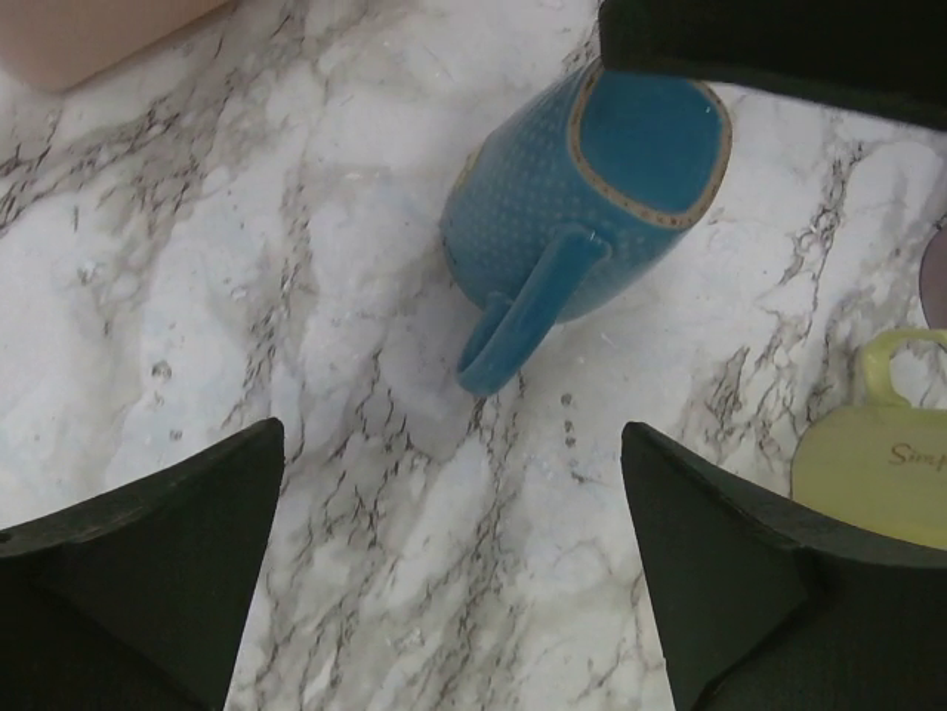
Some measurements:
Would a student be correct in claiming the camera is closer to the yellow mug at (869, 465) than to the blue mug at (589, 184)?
no

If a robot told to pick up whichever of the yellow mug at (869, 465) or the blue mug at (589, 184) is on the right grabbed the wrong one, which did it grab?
the blue mug

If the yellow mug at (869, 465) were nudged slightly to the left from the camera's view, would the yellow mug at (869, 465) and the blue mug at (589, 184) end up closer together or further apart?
closer together

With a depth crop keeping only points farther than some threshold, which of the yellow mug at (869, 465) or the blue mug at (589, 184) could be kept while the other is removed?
the yellow mug

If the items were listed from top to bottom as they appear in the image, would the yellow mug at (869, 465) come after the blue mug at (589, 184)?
yes

